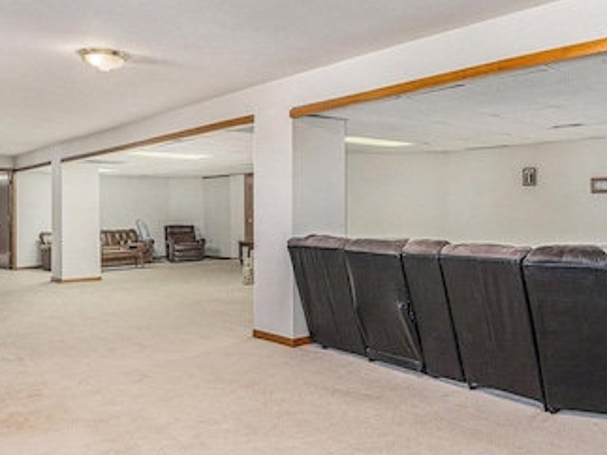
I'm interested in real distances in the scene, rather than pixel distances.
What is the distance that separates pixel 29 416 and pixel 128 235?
34.6 feet

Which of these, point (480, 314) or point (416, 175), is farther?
point (416, 175)

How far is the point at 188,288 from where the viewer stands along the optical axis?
9.34 meters

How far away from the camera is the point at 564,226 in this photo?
25.1 ft

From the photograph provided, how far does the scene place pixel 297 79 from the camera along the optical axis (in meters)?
5.12

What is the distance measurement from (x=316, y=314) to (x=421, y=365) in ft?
3.63

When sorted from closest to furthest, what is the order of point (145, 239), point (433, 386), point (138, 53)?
point (433, 386) < point (138, 53) < point (145, 239)

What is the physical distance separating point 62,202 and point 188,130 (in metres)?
4.56

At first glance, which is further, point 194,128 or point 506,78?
point 194,128

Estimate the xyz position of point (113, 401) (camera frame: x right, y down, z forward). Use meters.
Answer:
(-1.15, 1.07, 3.87)

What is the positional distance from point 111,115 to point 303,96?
3292mm

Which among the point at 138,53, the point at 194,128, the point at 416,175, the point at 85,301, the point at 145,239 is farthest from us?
the point at 145,239

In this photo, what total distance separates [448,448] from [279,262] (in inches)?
107

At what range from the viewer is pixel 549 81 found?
4097mm

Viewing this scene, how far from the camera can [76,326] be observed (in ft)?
21.2

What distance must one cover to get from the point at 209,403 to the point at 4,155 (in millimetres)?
10214

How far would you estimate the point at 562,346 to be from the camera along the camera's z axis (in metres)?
3.13

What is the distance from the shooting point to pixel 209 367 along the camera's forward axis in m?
4.59

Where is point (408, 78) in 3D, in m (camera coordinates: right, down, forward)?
(0.76, -1.06, 4.16)

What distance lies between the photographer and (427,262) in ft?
12.1

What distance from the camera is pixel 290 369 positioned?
4430 millimetres

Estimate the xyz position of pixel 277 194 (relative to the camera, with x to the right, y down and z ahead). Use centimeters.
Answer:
(-21, -29, 532)

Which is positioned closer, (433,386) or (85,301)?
(433,386)
